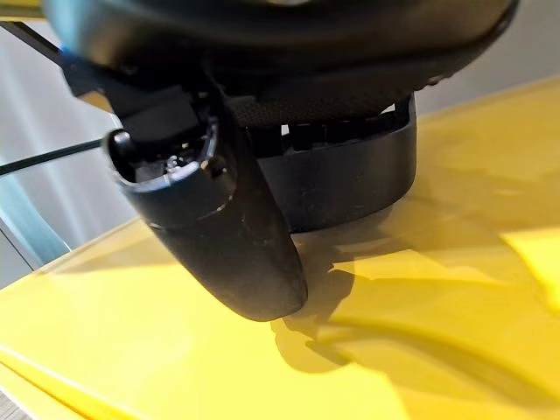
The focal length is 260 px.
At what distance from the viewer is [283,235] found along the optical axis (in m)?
0.079

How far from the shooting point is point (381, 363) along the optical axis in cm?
8.1

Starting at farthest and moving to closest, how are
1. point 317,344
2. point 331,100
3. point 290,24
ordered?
1. point 317,344
2. point 331,100
3. point 290,24

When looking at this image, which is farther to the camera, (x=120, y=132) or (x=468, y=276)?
(x=468, y=276)

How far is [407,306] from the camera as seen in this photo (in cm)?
9.5

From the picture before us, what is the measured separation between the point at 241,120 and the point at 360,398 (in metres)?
0.086

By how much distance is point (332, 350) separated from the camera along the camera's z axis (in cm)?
8.9

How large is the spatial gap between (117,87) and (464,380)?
11.2 cm

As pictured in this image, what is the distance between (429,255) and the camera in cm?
11.2

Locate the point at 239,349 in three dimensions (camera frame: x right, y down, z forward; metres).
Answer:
(-0.015, 0.049, 0.099)

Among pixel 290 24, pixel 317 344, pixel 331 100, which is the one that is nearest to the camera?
pixel 290 24

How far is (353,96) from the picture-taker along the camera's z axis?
0.065m

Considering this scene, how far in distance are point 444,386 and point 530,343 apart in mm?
28

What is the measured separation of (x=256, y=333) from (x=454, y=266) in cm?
8.3

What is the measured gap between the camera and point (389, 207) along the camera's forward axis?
0.465ft

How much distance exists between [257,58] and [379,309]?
0.089 metres

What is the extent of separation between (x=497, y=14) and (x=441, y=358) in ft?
0.279

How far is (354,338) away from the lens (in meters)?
0.089

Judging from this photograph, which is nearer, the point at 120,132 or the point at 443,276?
the point at 120,132

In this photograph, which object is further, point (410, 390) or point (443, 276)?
point (443, 276)

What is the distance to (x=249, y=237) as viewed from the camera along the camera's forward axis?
0.067 meters

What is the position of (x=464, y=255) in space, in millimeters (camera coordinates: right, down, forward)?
(76, 15, 108)

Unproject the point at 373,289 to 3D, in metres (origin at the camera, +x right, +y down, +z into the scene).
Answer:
(0.037, 0.028, 0.105)
